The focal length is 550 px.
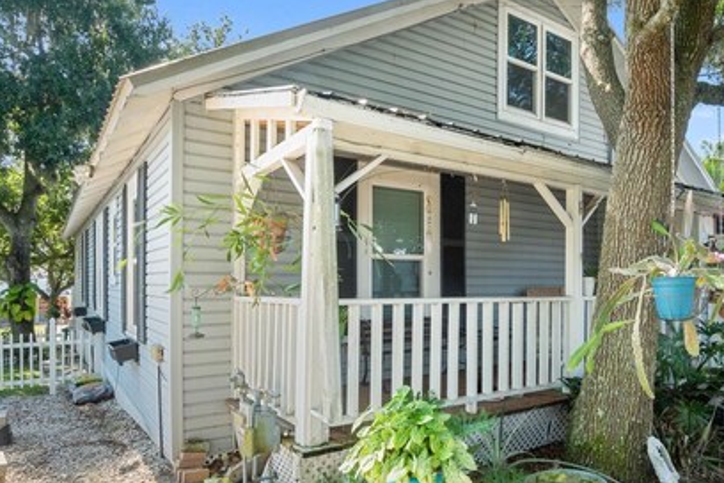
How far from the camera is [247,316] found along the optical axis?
5171mm

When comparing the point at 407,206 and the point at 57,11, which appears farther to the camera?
the point at 57,11

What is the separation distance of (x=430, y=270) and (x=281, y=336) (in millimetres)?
2891

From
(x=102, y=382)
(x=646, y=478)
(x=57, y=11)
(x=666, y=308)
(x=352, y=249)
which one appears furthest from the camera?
(x=57, y=11)

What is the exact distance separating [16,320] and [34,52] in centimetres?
676

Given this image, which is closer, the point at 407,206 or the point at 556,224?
the point at 407,206

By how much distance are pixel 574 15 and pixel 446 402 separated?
22.9 feet

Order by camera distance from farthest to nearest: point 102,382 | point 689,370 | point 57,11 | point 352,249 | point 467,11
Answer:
1. point 57,11
2. point 102,382
3. point 467,11
4. point 352,249
5. point 689,370

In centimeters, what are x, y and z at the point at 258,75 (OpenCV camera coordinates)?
(-100, -163, 579)

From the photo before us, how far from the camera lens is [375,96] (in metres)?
6.70

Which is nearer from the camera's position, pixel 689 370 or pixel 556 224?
pixel 689 370

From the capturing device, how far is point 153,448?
6099 mm

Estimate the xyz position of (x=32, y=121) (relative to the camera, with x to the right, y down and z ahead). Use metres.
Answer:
(-7.91, -2.85, 14.78)

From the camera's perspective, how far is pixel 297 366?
4063mm

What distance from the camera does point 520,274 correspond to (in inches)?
312

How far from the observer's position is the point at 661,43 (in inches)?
165

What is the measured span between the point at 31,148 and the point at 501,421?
1378cm

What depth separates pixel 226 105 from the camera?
498 cm

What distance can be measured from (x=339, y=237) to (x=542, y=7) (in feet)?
16.3

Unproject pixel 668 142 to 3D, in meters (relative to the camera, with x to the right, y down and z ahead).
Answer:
(2.44, -0.78, 4.23)

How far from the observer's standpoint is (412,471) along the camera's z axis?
8.65 ft

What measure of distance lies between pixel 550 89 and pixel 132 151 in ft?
19.4

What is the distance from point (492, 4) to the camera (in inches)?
308
